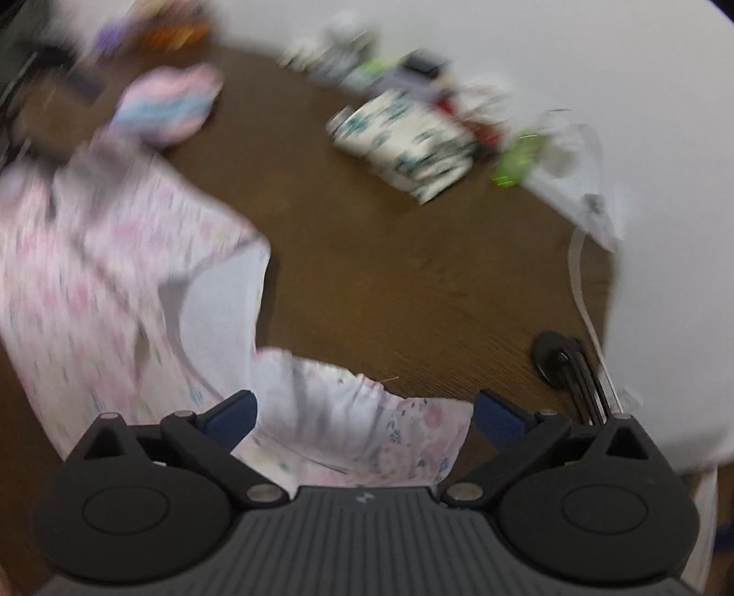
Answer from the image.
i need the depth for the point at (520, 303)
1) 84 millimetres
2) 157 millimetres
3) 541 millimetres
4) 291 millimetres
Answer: 4) 291 millimetres
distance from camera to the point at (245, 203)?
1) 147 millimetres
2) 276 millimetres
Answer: 2) 276 millimetres
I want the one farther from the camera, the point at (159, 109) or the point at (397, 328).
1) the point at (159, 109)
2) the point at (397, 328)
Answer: 1) the point at (159, 109)
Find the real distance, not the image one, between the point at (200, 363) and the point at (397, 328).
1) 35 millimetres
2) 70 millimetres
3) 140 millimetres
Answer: 3) 140 millimetres
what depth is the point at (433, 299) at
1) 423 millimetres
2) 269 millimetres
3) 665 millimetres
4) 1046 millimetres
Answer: 2) 269 millimetres
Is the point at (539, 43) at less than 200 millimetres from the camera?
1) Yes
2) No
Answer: 2) No
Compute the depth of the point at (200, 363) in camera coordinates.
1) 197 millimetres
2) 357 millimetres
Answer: 1) 197 millimetres
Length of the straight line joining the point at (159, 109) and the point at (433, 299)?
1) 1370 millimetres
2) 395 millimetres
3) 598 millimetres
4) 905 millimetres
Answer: 2) 395 millimetres
